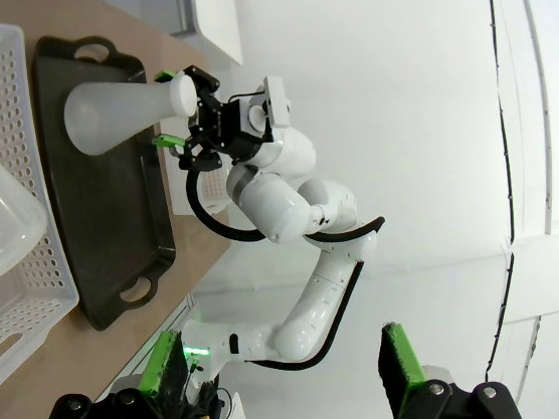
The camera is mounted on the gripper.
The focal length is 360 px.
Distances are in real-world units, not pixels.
The distance from the spot at (293, 285) to the spot at (173, 110) is 1.4 meters.
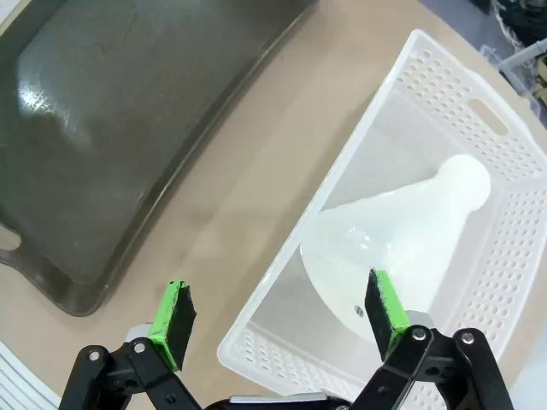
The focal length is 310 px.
The distance from the spot at (120, 237) to the spot at (501, 315) is 0.3 meters.
